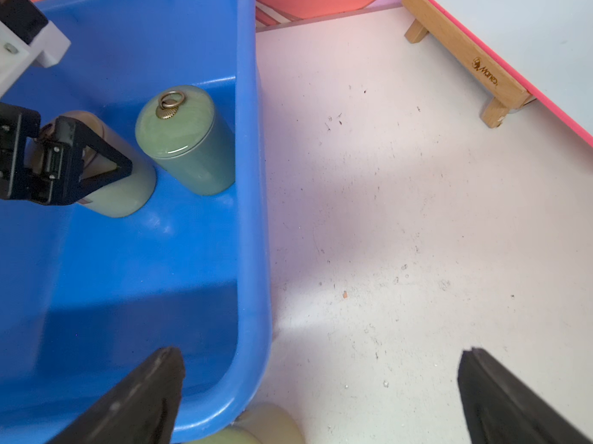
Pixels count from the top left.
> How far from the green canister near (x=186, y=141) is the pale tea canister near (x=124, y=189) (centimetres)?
11.6 centimetres.
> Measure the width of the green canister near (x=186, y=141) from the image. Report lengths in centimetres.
7.7 centimetres.
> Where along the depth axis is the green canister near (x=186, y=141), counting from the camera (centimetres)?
27.2 centimetres.
